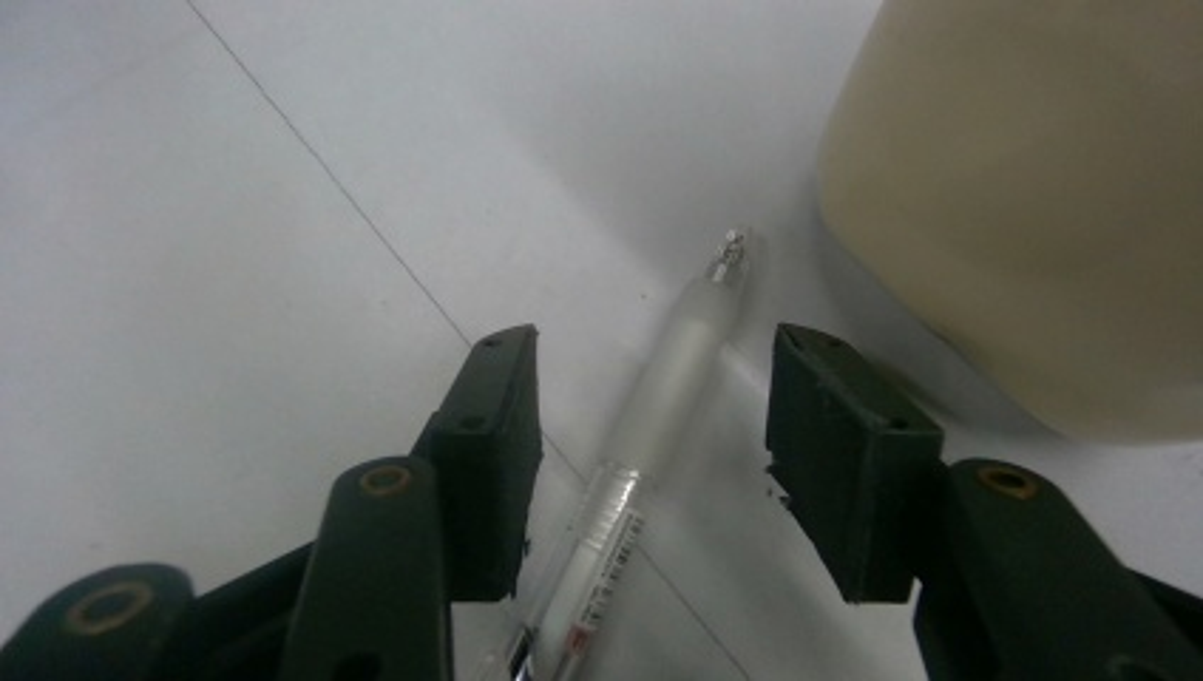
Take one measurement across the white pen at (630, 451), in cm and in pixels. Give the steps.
Actual span ≈ 1.1 cm
Edges: (609, 442), (663, 467)
Span in pixels = √((663 − 609)² + (467 − 442)²) = 60 px
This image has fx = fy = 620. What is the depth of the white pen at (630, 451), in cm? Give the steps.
Distance = focal length × actual span ÷ span in pixels = 620 × 1.1 ÷ 60 = 11.4 cm
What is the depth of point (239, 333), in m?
0.126
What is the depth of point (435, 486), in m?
0.066
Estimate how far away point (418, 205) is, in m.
0.135
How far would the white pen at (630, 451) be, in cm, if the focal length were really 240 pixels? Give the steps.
Distance = focal length × actual span ÷ span in pixels = 240 × 1.1 ÷ 60 = 4.4 cm
